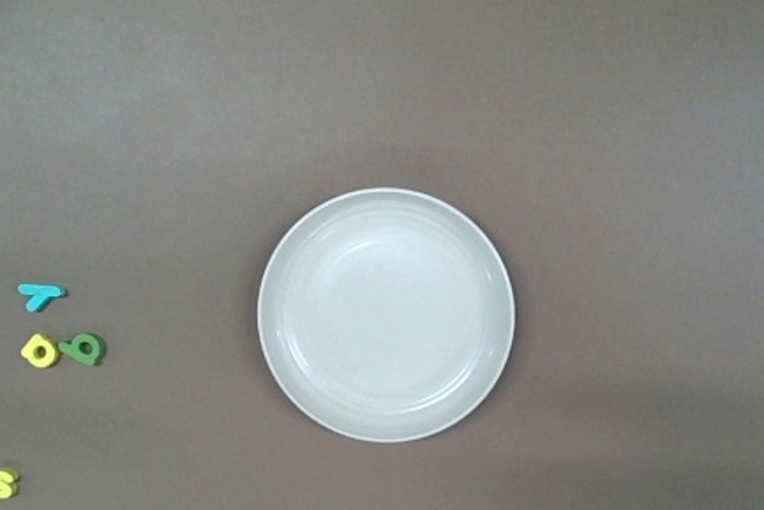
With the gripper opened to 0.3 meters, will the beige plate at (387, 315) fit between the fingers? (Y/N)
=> Y
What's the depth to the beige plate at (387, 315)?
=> around 54.6 centimeters
